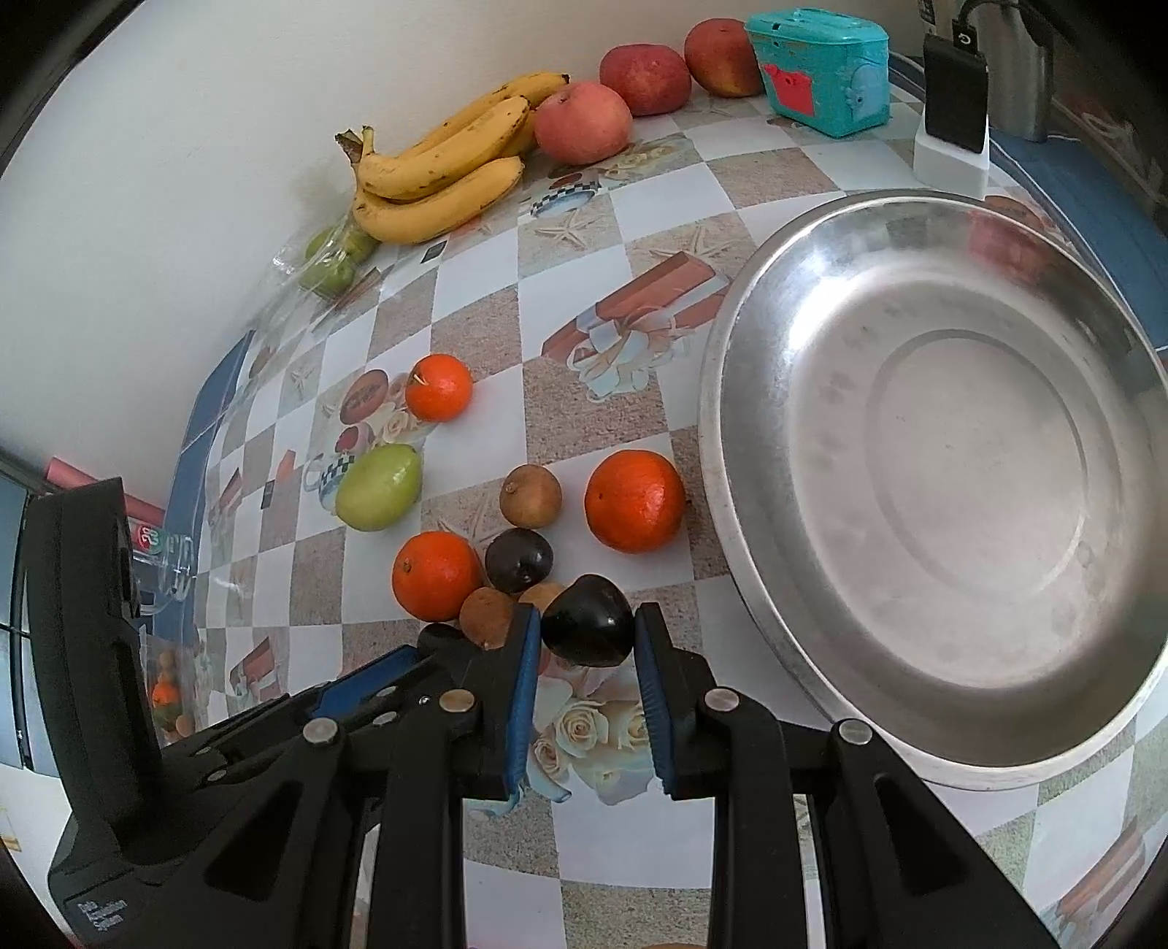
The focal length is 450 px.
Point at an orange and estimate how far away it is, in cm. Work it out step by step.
Position in the image: (634, 498)
Edge pixels: (634, 450), (634, 552)
Size in the image = 552 - 450 = 102 px
Physical size ≈ 3.5 cm
Distance from the camera = focal length * physical size / size in the image = 450 * 3.5 / 102 = 15.4 cm
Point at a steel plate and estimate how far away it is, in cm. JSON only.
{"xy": [934, 426], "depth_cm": 13.3}
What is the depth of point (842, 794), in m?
0.054
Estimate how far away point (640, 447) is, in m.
0.184
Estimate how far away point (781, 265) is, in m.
0.147
